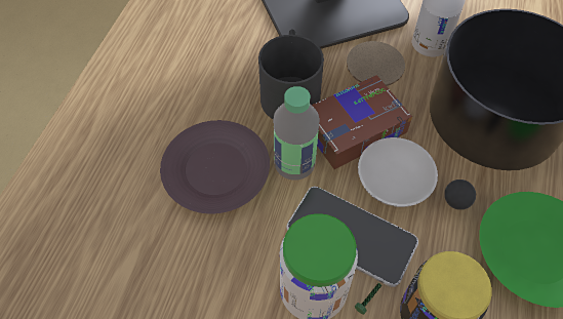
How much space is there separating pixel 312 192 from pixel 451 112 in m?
0.216

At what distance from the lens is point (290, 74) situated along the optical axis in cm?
83.9

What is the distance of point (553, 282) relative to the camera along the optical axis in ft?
2.210

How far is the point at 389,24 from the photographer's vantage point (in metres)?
0.895

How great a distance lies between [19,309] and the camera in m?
0.664

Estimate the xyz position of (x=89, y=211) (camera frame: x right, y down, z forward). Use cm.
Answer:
(-24.8, 6.7, 73.0)

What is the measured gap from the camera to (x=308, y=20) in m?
0.900

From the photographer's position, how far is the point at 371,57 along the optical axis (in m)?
0.864

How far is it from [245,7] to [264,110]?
22.0cm

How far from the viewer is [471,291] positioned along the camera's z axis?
0.563 m

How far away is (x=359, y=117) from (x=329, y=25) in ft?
0.696

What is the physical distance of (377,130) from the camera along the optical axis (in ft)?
2.449

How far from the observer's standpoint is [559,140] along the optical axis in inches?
28.09

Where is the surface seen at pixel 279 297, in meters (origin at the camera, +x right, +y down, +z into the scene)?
(-0.002, 0.165, 0.670)

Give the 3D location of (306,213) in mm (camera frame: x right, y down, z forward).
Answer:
(32, 70, 718)
